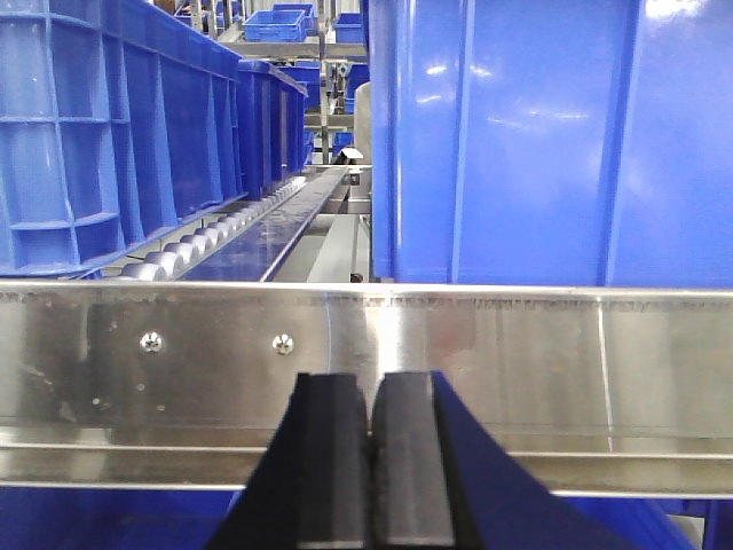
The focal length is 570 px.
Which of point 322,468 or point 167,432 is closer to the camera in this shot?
point 322,468

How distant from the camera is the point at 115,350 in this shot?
0.246 meters

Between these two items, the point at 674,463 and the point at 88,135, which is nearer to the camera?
the point at 674,463

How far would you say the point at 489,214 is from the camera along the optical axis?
260 millimetres

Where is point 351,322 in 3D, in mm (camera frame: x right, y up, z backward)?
(-6, -29, -248)

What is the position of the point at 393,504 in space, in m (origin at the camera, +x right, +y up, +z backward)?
(0.004, -0.034, -0.079)

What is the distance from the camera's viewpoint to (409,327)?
0.825 ft

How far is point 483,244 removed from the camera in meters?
0.263

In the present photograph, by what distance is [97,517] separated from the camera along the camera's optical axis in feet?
2.971

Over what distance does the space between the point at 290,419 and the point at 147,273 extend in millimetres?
258

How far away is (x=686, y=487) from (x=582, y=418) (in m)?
0.057

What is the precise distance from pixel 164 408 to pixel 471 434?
0.637 feet

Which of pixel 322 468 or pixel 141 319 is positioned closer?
pixel 322 468

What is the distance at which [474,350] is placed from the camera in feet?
0.823

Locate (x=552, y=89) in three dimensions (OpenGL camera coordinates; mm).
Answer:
(82, 74, -249)

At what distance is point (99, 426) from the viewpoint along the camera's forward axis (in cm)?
25.0

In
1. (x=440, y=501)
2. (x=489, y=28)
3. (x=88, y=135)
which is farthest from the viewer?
(x=88, y=135)

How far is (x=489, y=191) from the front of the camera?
0.845 ft

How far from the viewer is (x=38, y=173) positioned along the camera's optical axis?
287mm

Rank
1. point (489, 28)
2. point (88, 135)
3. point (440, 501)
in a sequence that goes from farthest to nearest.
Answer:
point (88, 135)
point (489, 28)
point (440, 501)

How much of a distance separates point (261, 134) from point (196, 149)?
0.172m

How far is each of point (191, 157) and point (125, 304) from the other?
0.299 m

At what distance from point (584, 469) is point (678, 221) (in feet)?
0.391
